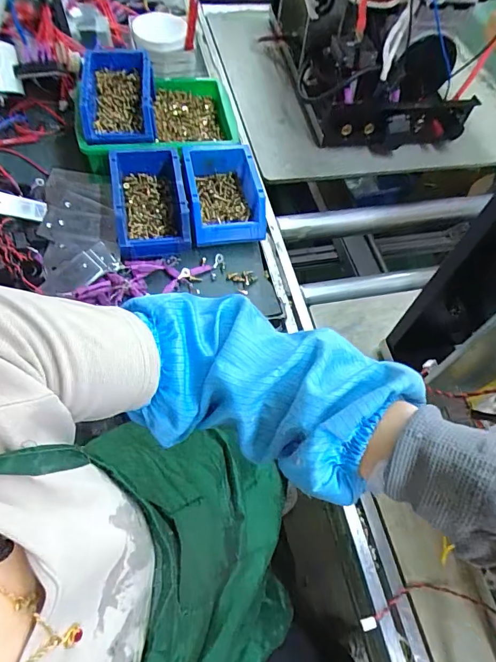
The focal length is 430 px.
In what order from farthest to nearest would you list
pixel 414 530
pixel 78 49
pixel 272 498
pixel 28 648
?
pixel 78 49
pixel 272 498
pixel 414 530
pixel 28 648

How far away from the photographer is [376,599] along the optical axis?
460 mm

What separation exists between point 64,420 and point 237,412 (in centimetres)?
10.9

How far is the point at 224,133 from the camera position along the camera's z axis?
0.770 m

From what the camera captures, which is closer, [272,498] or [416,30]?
[272,498]

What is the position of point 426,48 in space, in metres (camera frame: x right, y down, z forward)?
(0.335, -0.530, 0.799)

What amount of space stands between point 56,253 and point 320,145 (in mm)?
574

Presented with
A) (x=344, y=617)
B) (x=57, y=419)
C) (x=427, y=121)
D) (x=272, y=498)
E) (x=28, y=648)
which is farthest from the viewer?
(x=344, y=617)

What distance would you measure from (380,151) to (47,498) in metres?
0.851

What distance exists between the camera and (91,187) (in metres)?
0.647

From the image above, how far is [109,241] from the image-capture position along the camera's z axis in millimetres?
616

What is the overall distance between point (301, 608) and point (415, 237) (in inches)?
36.84

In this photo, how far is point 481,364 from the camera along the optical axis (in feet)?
1.591

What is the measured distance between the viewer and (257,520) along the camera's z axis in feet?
1.931

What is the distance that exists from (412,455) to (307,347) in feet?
0.313

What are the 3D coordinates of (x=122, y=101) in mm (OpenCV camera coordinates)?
(-203, -371, 687)

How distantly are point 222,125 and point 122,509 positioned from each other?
27.08 inches

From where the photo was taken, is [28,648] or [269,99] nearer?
[28,648]

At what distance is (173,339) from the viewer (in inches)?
12.21

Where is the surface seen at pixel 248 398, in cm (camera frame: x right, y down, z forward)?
(0.0, 4.5, 28.6)

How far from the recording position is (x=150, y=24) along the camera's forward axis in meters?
0.795

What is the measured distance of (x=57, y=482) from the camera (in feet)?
0.791

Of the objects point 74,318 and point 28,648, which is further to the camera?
point 74,318
